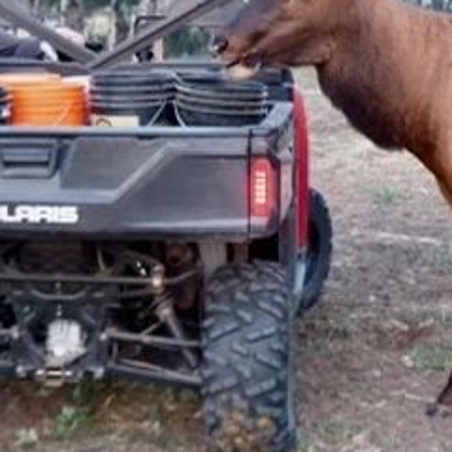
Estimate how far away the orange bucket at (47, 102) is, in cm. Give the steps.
Opposite edges: (9, 103), (87, 101)
True size ≈ 30.5 cm
Size in pixels = sqrt((87 - 9)^2 + (103 - 101)^2) = 78 px
Focal length ≈ 1130 px
Depth = focal length * true size / size in pixels = 1130 * 30.5 / 78 = 441.9 cm
